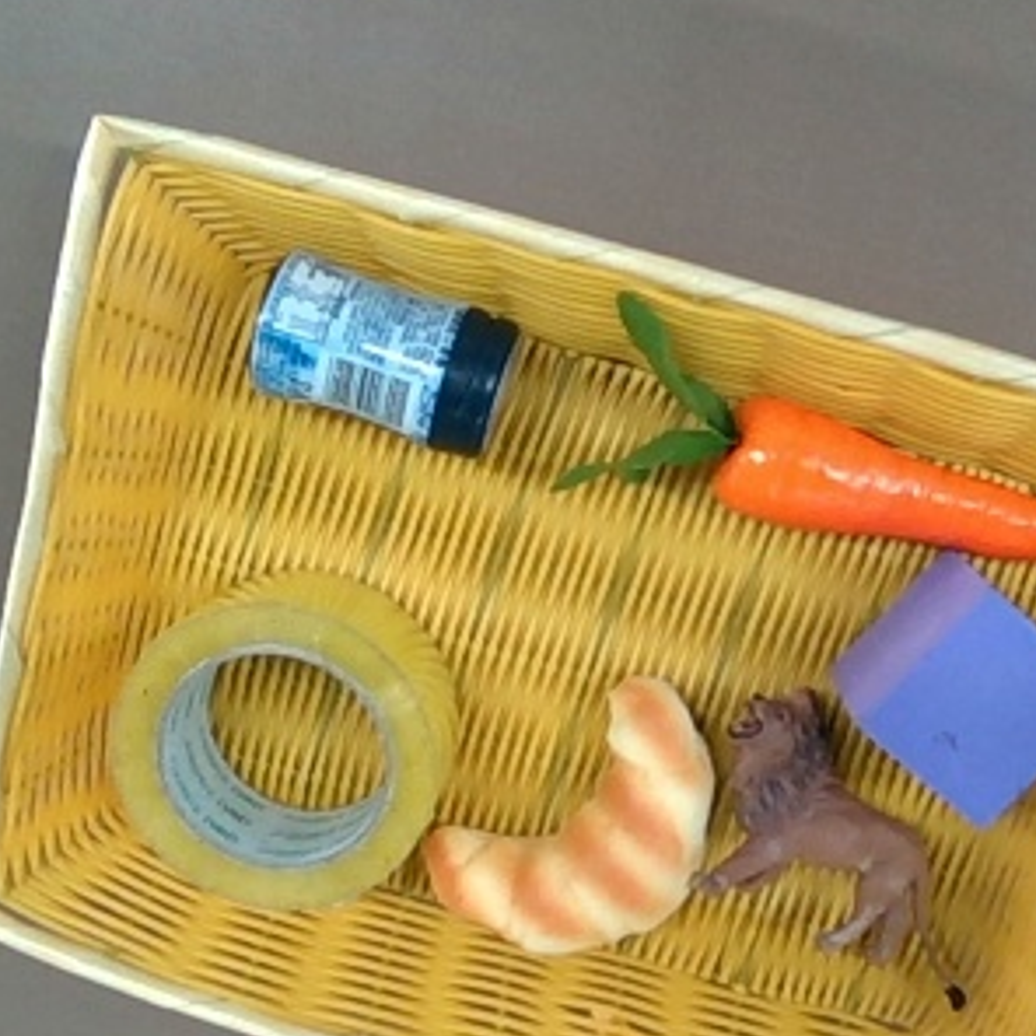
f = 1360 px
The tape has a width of 12 cm.
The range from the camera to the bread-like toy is 48 cm.
